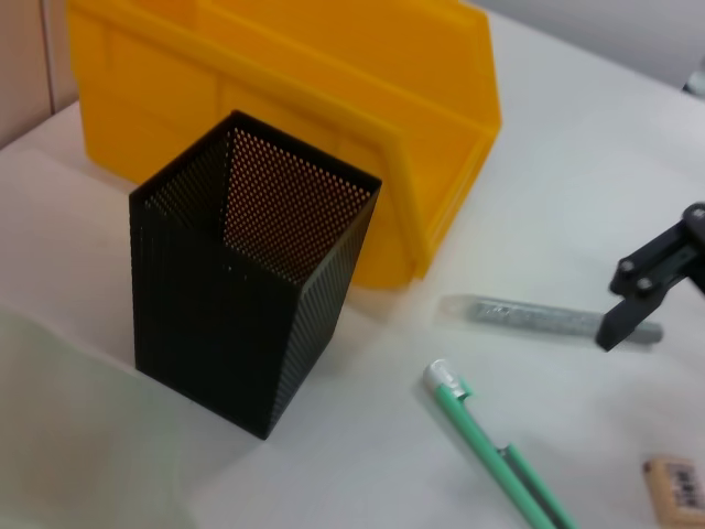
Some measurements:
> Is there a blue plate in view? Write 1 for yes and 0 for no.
0
